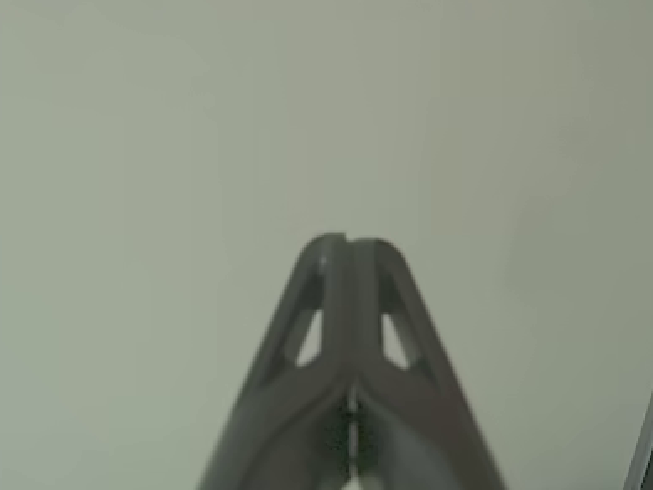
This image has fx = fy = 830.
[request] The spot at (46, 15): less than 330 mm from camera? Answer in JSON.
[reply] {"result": false}
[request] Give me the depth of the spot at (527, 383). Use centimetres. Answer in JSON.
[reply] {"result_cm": 85.1}
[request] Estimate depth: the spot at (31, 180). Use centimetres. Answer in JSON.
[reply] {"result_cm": 67.1}
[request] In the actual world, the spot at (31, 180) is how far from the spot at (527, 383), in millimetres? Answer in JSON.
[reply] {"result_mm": 520}
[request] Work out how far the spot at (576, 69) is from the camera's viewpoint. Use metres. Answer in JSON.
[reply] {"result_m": 0.662}
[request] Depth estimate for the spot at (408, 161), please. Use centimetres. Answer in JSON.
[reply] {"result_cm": 69.7}
